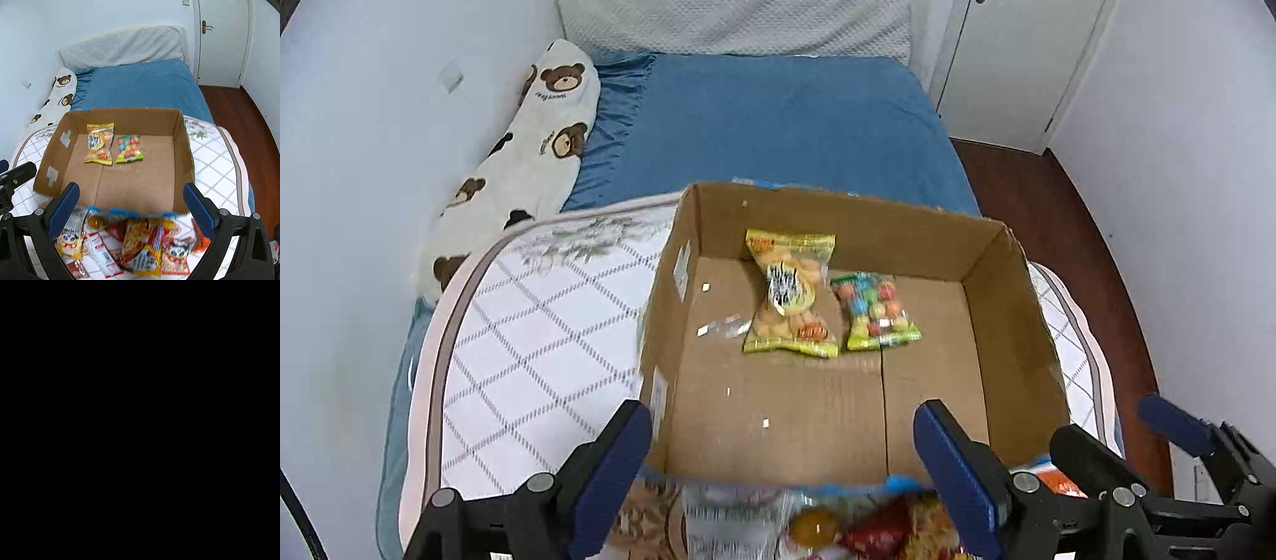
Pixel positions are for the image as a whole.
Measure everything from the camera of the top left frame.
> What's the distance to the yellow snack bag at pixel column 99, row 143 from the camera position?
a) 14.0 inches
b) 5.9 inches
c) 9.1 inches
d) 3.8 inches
a) 14.0 inches
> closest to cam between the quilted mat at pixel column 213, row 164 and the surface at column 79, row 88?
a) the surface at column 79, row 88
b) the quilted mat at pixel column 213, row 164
b) the quilted mat at pixel column 213, row 164
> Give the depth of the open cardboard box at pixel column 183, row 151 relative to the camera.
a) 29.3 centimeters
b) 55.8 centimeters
a) 29.3 centimeters
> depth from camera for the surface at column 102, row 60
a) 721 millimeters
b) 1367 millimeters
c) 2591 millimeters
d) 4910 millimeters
b) 1367 millimeters
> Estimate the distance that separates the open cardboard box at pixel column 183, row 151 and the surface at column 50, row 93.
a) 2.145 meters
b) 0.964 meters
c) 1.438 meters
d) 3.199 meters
c) 1.438 meters
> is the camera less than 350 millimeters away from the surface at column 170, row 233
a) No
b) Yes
b) Yes
